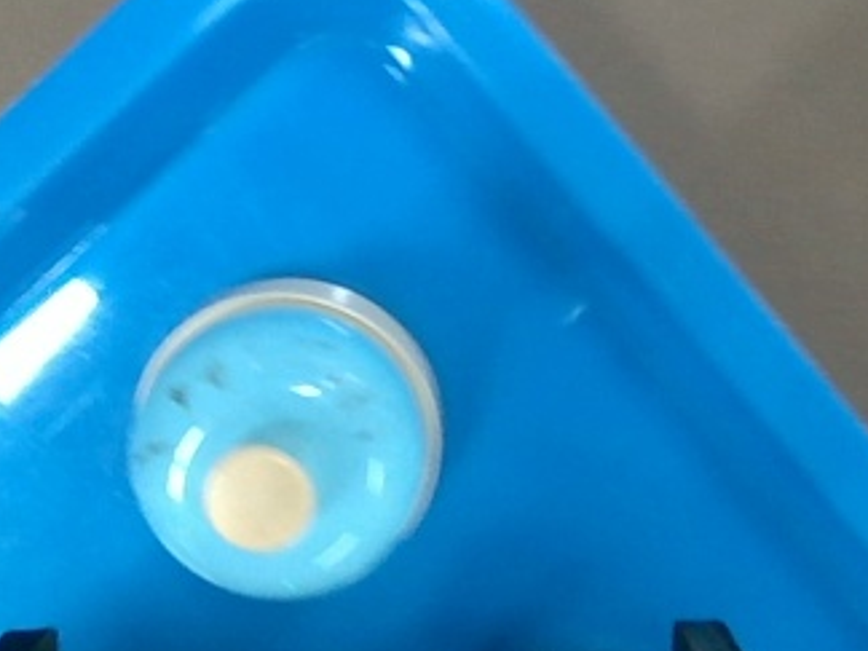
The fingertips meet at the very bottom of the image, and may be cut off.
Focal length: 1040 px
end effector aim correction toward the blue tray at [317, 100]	1.3 centimetres left, then 8.8 centimetres up
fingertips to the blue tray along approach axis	6.2 centimetres
